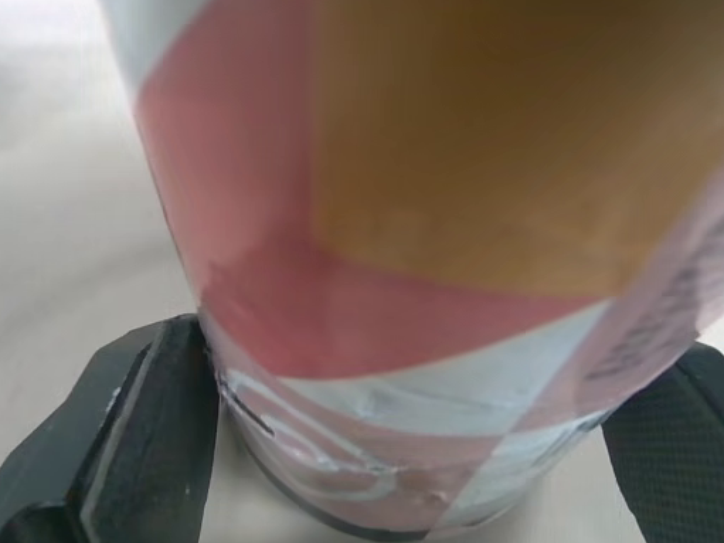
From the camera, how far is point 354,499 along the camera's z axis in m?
0.079

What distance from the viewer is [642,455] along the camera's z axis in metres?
0.077

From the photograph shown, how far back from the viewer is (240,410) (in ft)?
0.268

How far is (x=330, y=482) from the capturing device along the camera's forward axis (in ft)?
0.253

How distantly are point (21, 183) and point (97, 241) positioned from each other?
0.086ft

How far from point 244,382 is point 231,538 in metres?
0.029

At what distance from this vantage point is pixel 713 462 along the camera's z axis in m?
0.066

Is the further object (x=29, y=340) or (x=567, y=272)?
(x=29, y=340)

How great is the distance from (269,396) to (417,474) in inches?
0.83

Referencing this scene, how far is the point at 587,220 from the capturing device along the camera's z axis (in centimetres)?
5.0

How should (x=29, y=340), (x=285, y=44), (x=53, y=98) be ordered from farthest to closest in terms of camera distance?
(x=53, y=98) → (x=29, y=340) → (x=285, y=44)

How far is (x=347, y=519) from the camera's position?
0.084 metres

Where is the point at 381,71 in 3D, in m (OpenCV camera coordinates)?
(0.002, -0.016, 0.043)

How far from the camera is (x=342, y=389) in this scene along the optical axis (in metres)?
0.060

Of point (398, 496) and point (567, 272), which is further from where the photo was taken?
point (398, 496)

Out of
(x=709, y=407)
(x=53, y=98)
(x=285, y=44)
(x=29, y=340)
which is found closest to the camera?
(x=285, y=44)

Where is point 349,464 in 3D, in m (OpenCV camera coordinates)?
(-0.002, 0.025, 0.071)

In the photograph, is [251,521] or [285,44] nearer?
[285,44]

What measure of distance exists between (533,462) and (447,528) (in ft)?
0.067

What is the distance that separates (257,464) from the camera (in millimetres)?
86

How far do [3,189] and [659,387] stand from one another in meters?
0.130

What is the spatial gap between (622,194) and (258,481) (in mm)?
67

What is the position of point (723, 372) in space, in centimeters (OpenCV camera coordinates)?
(4.5, 1.3, 7.0)
